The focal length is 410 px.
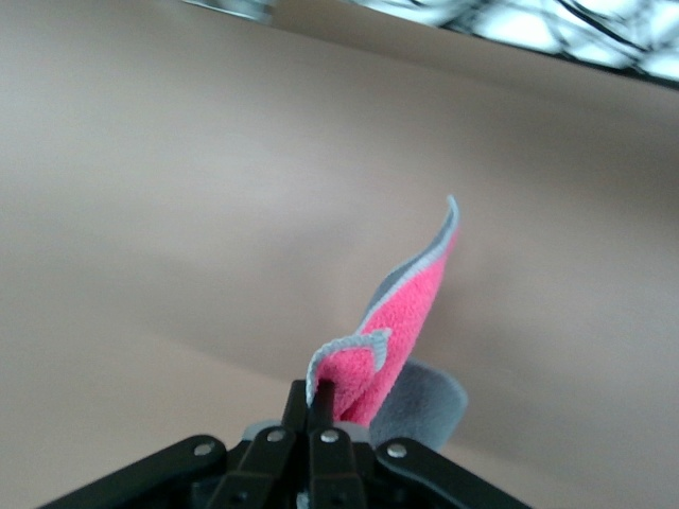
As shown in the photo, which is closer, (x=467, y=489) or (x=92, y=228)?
(x=467, y=489)

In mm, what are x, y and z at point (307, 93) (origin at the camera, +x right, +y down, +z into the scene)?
(-36, -168, 424)

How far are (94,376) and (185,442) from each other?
427 mm

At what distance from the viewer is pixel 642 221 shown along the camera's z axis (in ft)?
1.255

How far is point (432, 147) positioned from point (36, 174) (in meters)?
0.443

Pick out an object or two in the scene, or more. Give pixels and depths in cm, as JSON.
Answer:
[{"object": "towel", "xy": [402, 323], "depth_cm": 17.2}]

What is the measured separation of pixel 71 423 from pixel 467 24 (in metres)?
0.603

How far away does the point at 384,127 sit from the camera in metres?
0.414

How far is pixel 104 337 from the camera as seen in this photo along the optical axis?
0.455 m

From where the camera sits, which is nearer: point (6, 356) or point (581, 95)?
point (581, 95)

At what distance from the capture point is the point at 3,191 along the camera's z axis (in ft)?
1.545

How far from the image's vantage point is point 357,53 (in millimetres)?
416

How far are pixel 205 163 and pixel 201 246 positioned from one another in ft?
0.291

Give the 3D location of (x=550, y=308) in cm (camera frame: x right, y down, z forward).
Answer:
(20.1, 5.0, 39.4)

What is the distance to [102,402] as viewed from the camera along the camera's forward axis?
1.496ft

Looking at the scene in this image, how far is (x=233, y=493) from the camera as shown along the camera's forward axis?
0.286ft

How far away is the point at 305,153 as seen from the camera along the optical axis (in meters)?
0.425

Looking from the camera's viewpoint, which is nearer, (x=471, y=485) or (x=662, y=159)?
(x=471, y=485)
